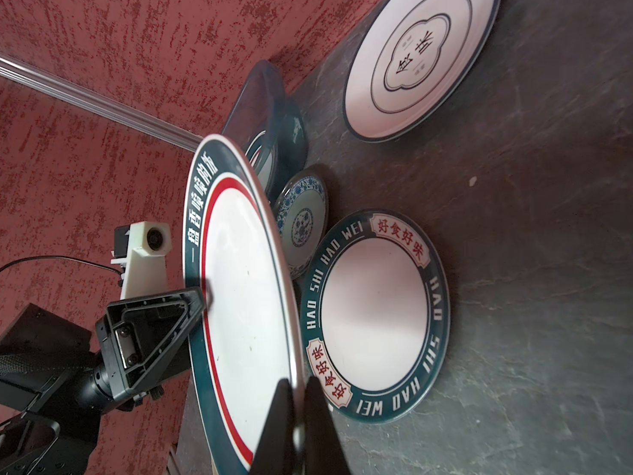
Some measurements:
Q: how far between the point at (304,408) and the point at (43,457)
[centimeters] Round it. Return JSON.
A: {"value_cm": 31}
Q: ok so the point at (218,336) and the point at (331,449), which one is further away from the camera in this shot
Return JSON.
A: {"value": "point at (218,336)"}
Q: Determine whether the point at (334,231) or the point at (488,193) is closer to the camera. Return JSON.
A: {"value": "point at (488,193)"}
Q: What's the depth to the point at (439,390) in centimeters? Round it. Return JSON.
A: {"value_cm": 22}
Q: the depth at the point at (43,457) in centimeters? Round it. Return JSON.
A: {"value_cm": 23}
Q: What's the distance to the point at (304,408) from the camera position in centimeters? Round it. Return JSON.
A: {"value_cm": 8}
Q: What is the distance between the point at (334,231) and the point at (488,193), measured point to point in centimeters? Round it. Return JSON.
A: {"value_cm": 16}
